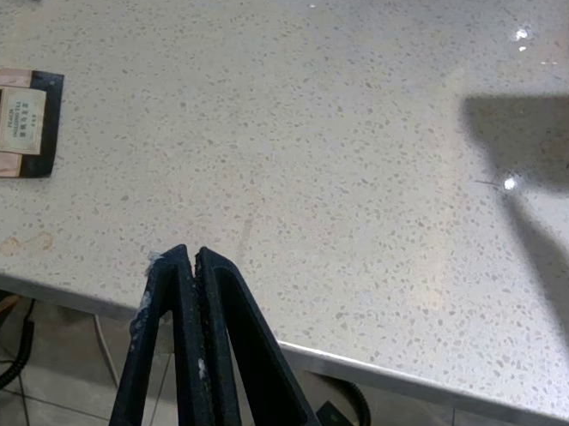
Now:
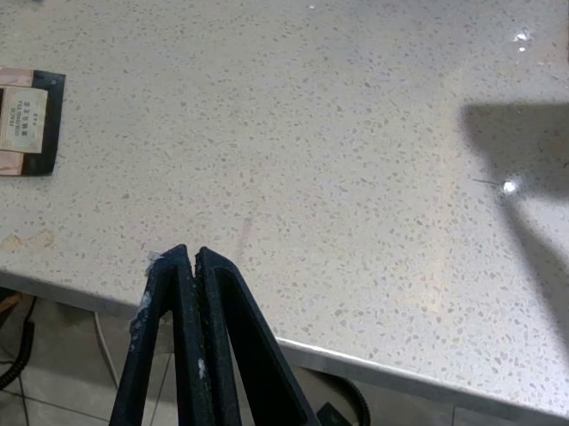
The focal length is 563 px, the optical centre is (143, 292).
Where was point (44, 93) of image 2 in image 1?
[42, 93]
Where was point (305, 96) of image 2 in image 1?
[305, 96]
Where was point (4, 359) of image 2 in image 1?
[4, 358]
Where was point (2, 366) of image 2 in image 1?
[1, 365]
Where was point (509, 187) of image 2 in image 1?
[511, 187]
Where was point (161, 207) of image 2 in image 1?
[161, 208]
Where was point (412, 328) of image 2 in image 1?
[413, 331]
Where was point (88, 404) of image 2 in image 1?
[88, 403]
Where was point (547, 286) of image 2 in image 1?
[549, 288]
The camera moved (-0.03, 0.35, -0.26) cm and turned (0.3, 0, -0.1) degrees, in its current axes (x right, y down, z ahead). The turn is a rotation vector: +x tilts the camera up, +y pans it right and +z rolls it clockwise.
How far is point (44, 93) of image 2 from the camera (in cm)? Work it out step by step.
Same point in image 1: (42, 93)
Lens distortion: small
Without the rotation = (42, 93) rotated by (-0.3, 0, 0.1) degrees = (43, 96)
Shift in y = 96 − 93 = 3 px, too small to triangulate
Estimated depth ≈ 40.7 cm
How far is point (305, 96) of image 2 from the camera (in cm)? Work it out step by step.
Same point in image 1: (305, 96)
Lens distortion: small
Without the rotation = (305, 96) rotated by (-0.3, 0, 0.1) degrees = (305, 100)
Shift in y = 100 − 96 = 4 px, too small to triangulate
Estimated depth ≈ 41.6 cm
